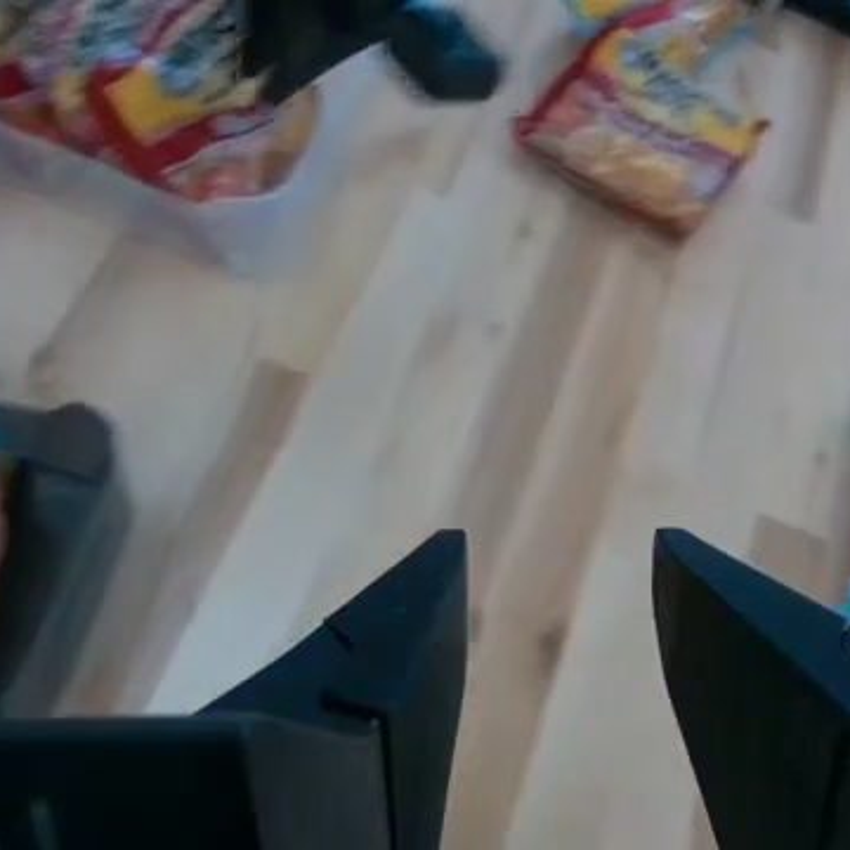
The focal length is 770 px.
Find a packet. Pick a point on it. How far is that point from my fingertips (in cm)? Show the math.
Where the fingertips would meet: at (559, 565), depth ~ 11.0 cm
Packet: at (626, 126), depth ~ 49.3 cm
Forward = object depth - fingertip depth = 49.3 - 11.0 = 38.3 cm
Right of the fingertips ~ 7.9 cm
Down from the fingertips ~ -21.6 cm
Distance = sqrt(forward**2 + right**2 + down**2) = sqrt(38.3**2 + 7.9**2 + (-21.6)**2) = 44.7 cm
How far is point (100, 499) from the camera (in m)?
0.322
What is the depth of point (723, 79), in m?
0.587
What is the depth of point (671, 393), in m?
0.468
